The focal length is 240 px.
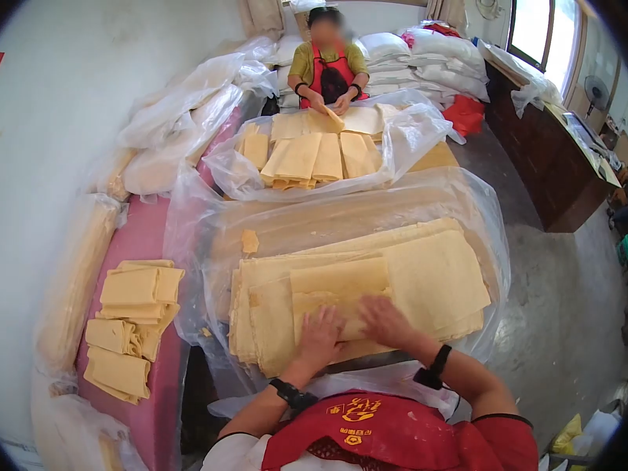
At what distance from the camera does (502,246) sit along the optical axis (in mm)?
672

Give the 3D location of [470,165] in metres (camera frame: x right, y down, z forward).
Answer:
(1.124, -0.502, 1.398)

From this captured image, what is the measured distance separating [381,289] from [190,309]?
1.880ft

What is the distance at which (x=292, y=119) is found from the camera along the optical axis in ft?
3.486

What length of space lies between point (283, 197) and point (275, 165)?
12.4 centimetres

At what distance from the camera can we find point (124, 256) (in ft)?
2.329

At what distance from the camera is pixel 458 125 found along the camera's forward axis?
1518 millimetres

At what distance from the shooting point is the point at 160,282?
1.774 feet

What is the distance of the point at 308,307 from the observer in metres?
0.592

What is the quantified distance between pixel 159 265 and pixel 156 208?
322 mm

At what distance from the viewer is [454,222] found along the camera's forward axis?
0.716 metres

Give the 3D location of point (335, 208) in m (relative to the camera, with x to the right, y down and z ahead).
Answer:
(0.073, -0.089, 0.794)

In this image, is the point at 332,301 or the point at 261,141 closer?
the point at 332,301

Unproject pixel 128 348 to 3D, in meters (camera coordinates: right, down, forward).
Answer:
(-0.508, 0.311, 0.461)

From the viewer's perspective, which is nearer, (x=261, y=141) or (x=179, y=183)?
(x=179, y=183)

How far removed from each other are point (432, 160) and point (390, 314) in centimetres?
67.1

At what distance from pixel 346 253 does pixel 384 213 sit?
0.222 metres

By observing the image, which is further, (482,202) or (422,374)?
(482,202)

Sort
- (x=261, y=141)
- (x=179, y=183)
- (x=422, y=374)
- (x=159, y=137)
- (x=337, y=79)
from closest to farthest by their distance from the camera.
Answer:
(x=422, y=374)
(x=179, y=183)
(x=159, y=137)
(x=261, y=141)
(x=337, y=79)

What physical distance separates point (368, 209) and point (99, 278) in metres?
1.038

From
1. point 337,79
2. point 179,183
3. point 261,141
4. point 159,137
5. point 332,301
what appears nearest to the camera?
point 332,301

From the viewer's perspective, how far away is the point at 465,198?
0.767 m

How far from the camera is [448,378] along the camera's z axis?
0.364m
